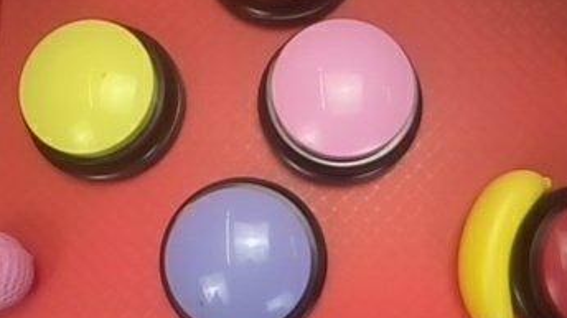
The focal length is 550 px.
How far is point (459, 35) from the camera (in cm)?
30.3
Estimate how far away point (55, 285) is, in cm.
28.7
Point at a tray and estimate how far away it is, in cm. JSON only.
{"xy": [473, 15], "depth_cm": 30.4}
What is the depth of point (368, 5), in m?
0.303
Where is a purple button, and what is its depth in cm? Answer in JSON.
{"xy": [243, 259], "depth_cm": 25.3}
